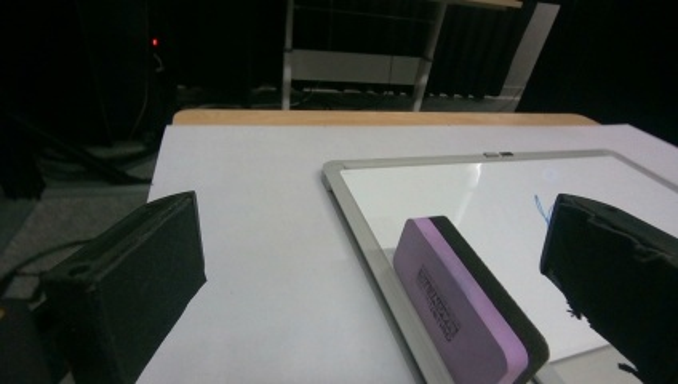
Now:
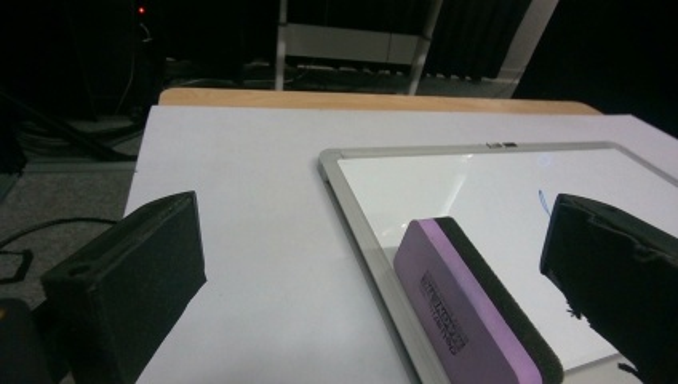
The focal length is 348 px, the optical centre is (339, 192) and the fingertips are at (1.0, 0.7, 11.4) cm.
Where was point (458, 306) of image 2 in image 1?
[451, 294]
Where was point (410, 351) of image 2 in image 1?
[408, 340]
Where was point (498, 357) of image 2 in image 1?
[487, 337]
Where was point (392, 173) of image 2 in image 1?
[392, 182]
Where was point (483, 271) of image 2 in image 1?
[474, 261]
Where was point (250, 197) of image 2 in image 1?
[257, 206]
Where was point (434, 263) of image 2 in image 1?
[428, 257]
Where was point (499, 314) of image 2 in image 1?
[488, 299]
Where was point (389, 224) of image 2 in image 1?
[389, 228]
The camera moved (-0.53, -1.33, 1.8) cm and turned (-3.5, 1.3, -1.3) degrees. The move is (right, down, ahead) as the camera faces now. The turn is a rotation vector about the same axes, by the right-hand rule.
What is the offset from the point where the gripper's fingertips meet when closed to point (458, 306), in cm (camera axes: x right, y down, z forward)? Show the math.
In image 1: (451, 294)
Lens distortion: small
Without the rotation = (451, 294) rotated by (3.5, -1.3, 1.3) degrees = (439, 273)
Parallax in y = 273 - 306 = -33 px
Pixels from centre = 273 - 192 = 81 px
Depth = (focal length × move down - pixels from centre × move ahead) / parallax = (348 × (-1.33) - 81 × 1.8) / (-33) = (-462.84 - 145.8) / (-33) = -608.64 / (-33) = 18.4 cm
Right of the camera = (x - centre x) × depth / focal length = (458 - 339) × 18.4 / 348 = 6.3 cm
Down from the camera = (y - centre y) × depth / focal length = (306 - 192) × 18.4 / 348 = 6.0 cm
From the fingertips = (right, down, depth) - fingertips = (6.3, 6.0, 18.4) - (1.0, 0.7, 11.4) = (5.3, 5.3, 7.0) cm
Between the fingers? no
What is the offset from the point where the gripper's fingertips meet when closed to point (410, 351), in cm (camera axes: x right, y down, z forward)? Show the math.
In image 1: (408, 340)
Lens distortion: small
Without the rotation = (408, 340) rotated by (3.5, -1.3, 1.3) degrees = (395, 316)
Parallax in y = 316 - 351 = -35 px
Pixels from centre = 316 - 192 = 124 px
Depth = (focal length × move down - pixels from centre × move ahead) / parallax = (348 × (-1.33) - 124 × 1.8) / (-35) = (-462.84 - 223.2) / (-35) = -686.04 / (-35) = 19.6 cm
Right of the camera = (x - centre x) × depth / focal length = (410 - 339) × 19.6 / 348 = 4.0 cm
Down from the camera = (y - centre y) × depth / focal length = (351 - 192) × 19.6 / 348 = 9.0 cm
From the fingertips = (right, down, depth) - fingertips = (4.0, 9.0, 19.6) - (1.0, 0.7, 11.4) = (3.0, 8.3, 8.2) cm
Between the fingers? no
